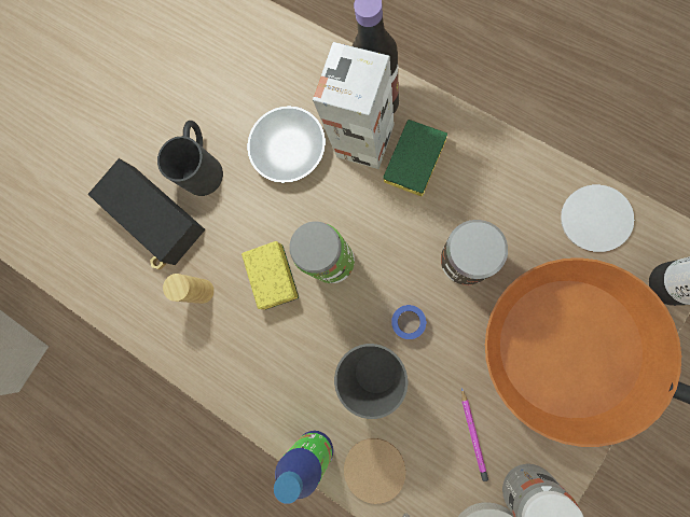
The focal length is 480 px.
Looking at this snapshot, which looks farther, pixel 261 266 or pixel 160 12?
pixel 160 12

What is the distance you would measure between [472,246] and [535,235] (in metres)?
0.15

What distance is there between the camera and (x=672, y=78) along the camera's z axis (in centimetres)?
159.2

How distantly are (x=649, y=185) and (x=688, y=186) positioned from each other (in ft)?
0.38

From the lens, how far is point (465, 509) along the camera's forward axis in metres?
0.65

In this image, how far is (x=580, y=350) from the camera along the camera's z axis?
2.145 feet

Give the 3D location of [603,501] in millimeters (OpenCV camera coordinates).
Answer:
(785, 739, 1454)

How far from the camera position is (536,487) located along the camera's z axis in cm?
55.7

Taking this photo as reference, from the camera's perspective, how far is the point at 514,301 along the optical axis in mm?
667

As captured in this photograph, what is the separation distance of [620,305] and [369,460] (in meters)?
0.41

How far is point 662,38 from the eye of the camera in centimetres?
161.3

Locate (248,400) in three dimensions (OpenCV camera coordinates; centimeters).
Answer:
(-14.3, 20.9, 70.7)

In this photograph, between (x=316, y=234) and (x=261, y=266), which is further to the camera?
(x=261, y=266)

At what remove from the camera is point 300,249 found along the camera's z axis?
1.897ft

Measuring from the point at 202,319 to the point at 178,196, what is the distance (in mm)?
200

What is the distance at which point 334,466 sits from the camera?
67.9 centimetres
